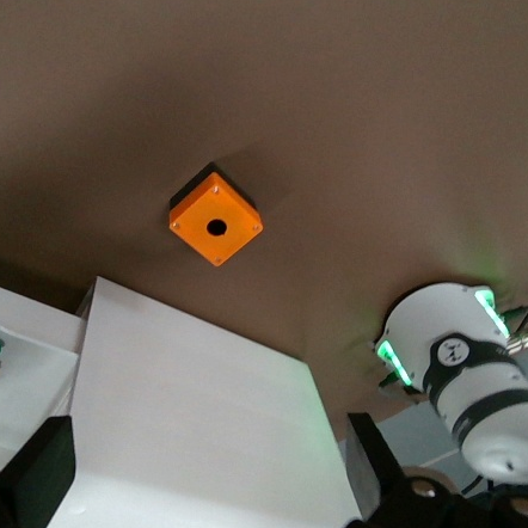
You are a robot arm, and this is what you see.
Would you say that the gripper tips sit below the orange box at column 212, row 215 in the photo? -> Yes.
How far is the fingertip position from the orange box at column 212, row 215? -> The gap is 13.6 inches.
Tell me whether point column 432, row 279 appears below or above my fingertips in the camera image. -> In the camera image, point column 432, row 279 is above the fingertips.
